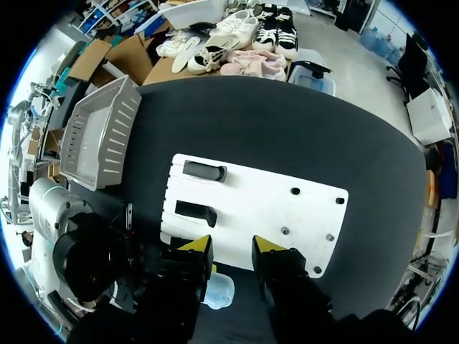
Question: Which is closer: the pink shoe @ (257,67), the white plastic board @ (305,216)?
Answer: That's the white plastic board.

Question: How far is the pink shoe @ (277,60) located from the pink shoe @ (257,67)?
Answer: Close to 86 mm.

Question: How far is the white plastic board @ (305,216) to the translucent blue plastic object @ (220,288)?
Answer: The distance is about 165 mm.

